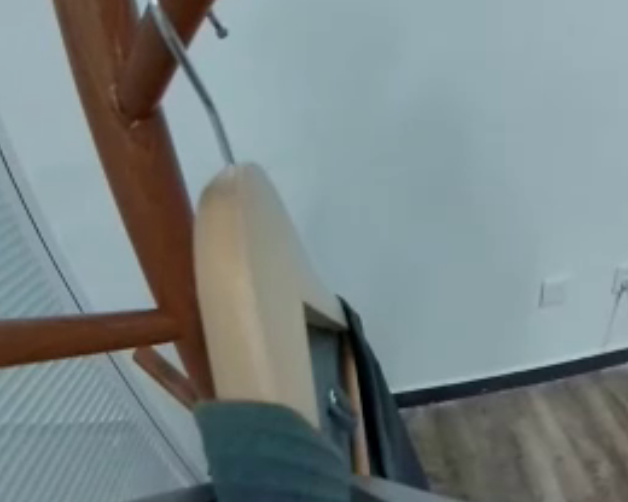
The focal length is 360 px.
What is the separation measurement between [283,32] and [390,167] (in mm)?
319

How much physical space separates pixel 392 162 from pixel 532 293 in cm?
49.1

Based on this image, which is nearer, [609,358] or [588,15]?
[588,15]

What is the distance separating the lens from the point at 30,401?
0.459 m

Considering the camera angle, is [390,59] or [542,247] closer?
[390,59]

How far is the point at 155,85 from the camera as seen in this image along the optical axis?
4.20 inches

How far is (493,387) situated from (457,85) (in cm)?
80.1

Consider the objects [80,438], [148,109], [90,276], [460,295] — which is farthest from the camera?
[460,295]

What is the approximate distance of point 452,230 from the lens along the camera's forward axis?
76.7cm

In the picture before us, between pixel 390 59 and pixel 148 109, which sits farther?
pixel 390 59

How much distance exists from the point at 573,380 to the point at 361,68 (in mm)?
1029

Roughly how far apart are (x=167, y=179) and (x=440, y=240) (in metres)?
0.726

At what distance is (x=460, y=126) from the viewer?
0.681 m

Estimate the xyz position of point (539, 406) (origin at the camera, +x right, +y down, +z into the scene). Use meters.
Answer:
(0.639, 0.418, 0.874)

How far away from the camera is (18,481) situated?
0.378m

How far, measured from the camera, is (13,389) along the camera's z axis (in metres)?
0.436

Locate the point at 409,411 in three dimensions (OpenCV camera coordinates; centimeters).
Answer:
(27.4, 44.8, 95.0)

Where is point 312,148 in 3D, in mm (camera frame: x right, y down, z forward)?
(-2, -198, 697)

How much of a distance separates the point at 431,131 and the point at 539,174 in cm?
26.3

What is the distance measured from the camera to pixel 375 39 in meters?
0.621

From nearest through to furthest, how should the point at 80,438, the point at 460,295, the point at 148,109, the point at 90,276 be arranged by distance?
1. the point at 148,109
2. the point at 80,438
3. the point at 90,276
4. the point at 460,295

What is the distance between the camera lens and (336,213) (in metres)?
0.751

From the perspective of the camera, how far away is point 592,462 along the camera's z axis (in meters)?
0.684
